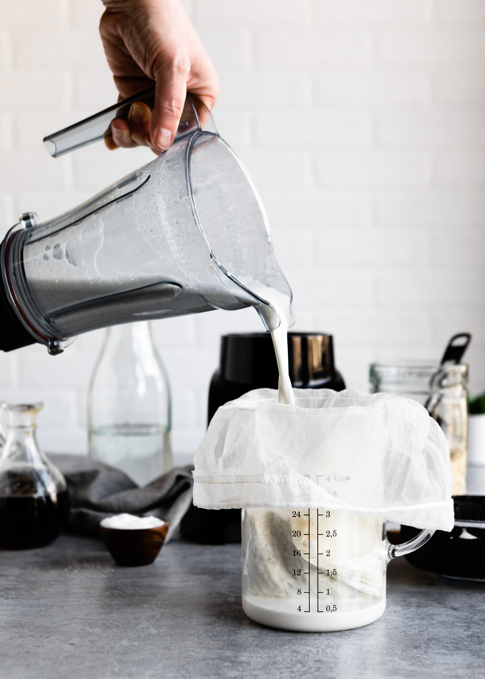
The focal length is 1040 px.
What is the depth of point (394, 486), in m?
0.742
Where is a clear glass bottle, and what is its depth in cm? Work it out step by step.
Location: (129, 405)
Edge pixels: (125, 325), (138, 484)
Size in pixels = √((138 − 125)² + (484 − 325)²) = 160 px
Physical size ≈ 17.6 cm
Distance from the camera = focal length × physical size / size in pixels = 1040 × 17.6 / 160 = 114.4 cm
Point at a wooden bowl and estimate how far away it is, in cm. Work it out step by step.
Location: (134, 544)
Edge pixels: (106, 545), (163, 542)
Size in pixels = √((163 − 106)² + (545 − 542)²) = 57 px
Physical size ≈ 4.8 cm
Distance from the camera = focal length × physical size / size in pixels = 1040 × 4.8 / 57 = 87.6 cm
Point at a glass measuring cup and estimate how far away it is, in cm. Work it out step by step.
Location: (317, 568)
Edge pixels: (243, 570), (428, 539)
Size in pixels = √((428 − 243)² + (570 − 539)²) = 188 px
Physical size ≈ 13.3 cm
Distance from the camera = focal length × physical size / size in pixels = 1040 × 13.3 / 188 = 73.6 cm
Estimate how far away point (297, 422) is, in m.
0.723
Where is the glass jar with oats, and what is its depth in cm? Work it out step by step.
Location: (434, 400)
Edge pixels: (403, 362), (465, 492)
Size in pixels = √((465 − 403)² + (492 − 362)²) = 144 px
Physical size ≈ 14.5 cm
Distance from the camera = focal length × physical size / size in pixels = 1040 × 14.5 / 144 = 104.7 cm
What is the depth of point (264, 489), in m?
0.723
